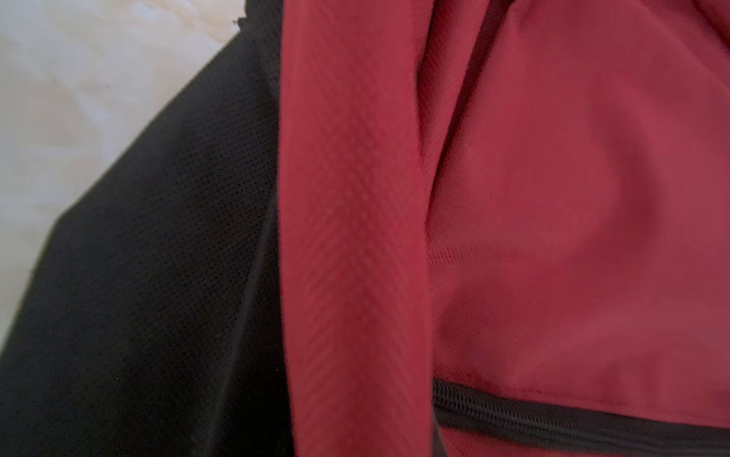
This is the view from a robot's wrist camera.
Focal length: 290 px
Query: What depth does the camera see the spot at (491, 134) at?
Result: 10.3 centimetres
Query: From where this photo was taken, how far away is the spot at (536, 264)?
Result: 10.7 centimetres
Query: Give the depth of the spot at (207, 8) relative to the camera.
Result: 9.3 centimetres
